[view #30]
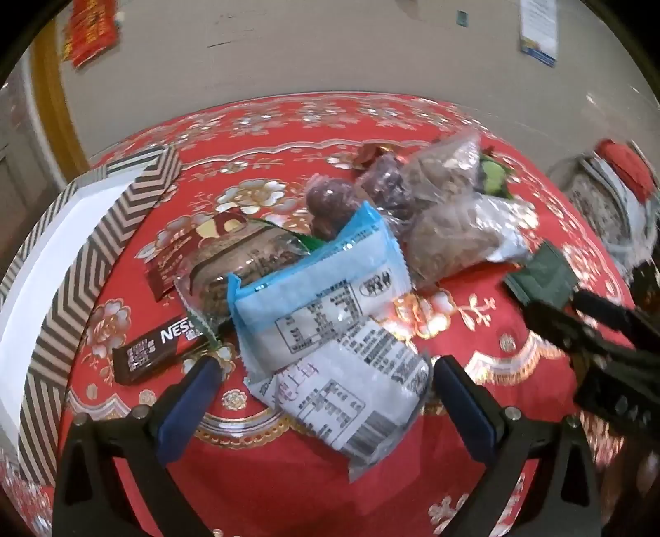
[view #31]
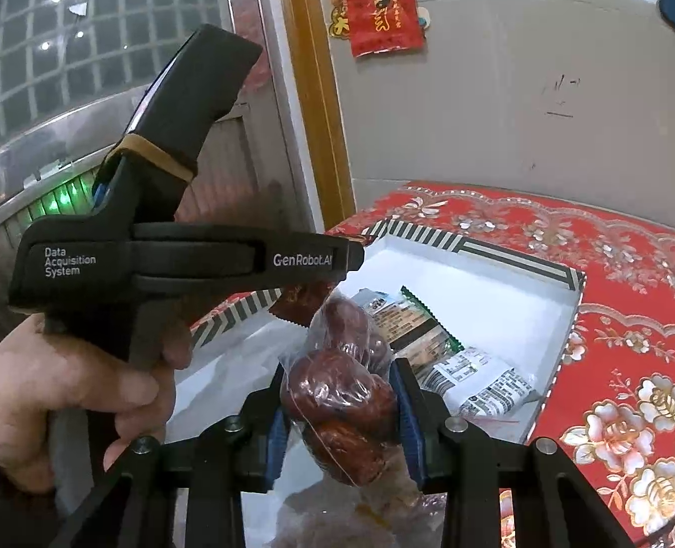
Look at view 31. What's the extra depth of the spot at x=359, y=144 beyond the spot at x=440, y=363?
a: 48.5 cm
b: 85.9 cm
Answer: a
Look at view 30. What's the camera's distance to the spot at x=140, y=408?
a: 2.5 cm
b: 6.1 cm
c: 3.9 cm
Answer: b
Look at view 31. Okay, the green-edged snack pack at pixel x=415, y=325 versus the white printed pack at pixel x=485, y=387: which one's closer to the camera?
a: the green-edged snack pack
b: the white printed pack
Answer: b
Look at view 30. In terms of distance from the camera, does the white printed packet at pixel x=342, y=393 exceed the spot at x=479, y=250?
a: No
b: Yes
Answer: a
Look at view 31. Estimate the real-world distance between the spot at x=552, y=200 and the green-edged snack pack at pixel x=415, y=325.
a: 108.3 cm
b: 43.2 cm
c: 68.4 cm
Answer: b
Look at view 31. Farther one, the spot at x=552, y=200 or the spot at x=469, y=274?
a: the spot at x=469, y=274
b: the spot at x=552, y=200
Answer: b
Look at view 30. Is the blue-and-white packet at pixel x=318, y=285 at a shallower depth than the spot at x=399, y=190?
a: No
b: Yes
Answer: b
